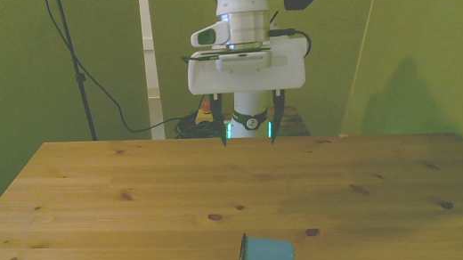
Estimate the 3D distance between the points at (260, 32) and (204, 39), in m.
0.089
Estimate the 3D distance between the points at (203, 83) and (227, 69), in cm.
4.7
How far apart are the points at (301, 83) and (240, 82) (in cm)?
9.9
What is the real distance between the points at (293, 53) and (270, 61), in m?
0.038
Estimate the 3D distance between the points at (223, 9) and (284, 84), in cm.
15.5
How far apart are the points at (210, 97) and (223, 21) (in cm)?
12.7
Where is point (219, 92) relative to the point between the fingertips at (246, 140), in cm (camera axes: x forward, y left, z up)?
-3.2, 5.1, 8.2
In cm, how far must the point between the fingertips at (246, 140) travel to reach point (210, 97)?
10.2
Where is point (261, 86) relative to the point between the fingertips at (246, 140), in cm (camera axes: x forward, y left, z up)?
-5.3, -1.8, 8.6
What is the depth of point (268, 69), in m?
0.577
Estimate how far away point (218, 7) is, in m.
0.554
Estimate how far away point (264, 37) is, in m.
0.555
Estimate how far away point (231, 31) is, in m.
0.545
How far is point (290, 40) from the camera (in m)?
0.559
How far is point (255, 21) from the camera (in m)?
0.537
